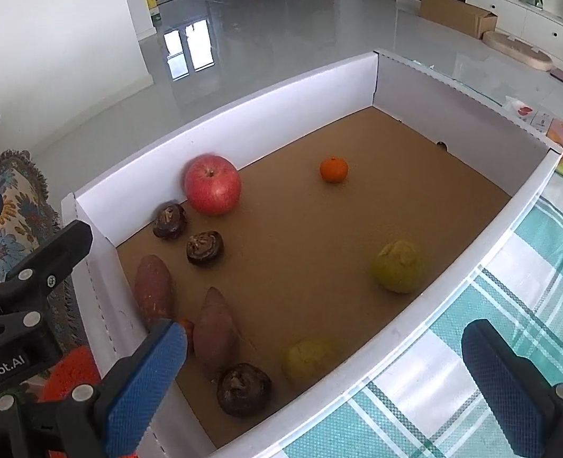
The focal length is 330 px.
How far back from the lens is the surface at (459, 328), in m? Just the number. 0.273
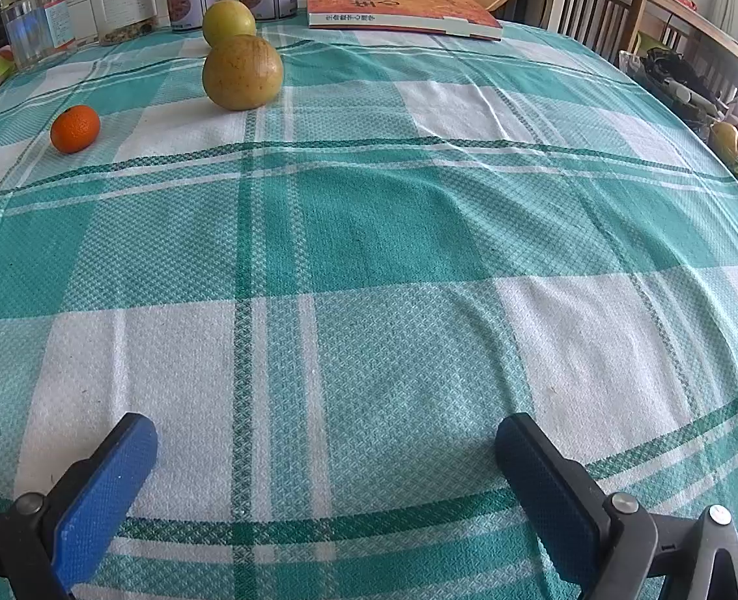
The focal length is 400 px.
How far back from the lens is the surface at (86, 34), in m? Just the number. 0.345
